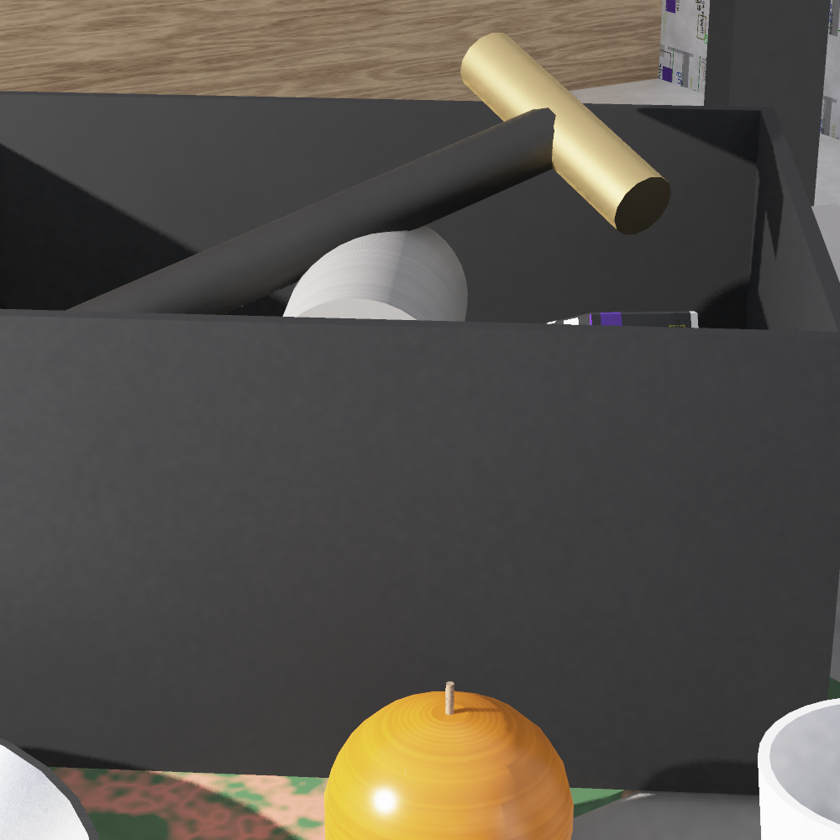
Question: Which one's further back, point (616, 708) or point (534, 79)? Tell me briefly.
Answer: Point (534, 79) lies farther out.

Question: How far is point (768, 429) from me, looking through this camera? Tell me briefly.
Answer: It's about 67.3 centimeters away.

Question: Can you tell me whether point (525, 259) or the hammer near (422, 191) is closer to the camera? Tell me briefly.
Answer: The hammer near (422, 191) is closer to the camera.

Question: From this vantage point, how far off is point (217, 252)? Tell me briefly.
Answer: Roughly 77.5 centimeters from the viewpoint.

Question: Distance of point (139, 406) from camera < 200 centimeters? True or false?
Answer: true

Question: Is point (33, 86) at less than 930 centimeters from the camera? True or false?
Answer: true

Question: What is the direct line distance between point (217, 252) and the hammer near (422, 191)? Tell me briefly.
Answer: 8.4 centimeters or so.

